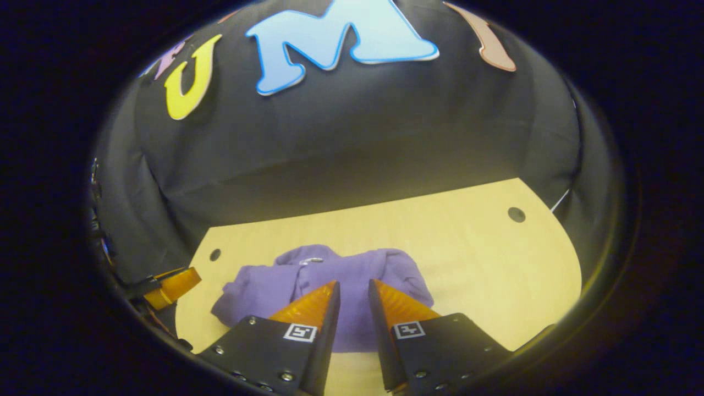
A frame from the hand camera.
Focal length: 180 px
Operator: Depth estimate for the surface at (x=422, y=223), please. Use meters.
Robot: 0.418 m.
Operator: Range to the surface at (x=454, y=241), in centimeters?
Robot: 34.5 cm.
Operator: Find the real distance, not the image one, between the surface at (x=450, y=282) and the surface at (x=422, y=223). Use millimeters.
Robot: 188 mm.
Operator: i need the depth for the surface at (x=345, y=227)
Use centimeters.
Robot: 47.1 cm.
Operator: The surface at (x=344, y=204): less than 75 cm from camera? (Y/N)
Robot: Y.
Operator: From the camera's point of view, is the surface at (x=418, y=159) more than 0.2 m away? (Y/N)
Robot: Y.
